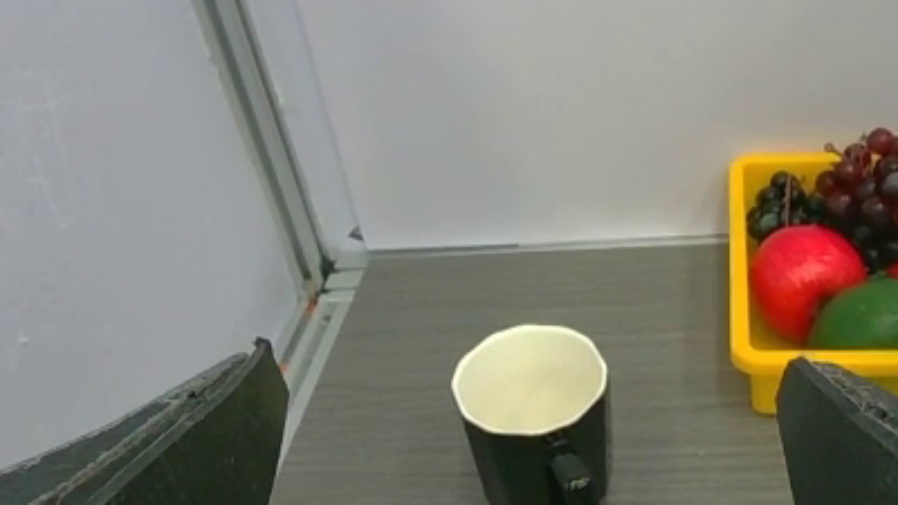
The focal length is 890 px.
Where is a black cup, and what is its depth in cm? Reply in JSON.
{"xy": [533, 387], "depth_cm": 51.3}
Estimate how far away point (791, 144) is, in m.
0.706
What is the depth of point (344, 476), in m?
0.574
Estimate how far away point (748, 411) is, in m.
0.579
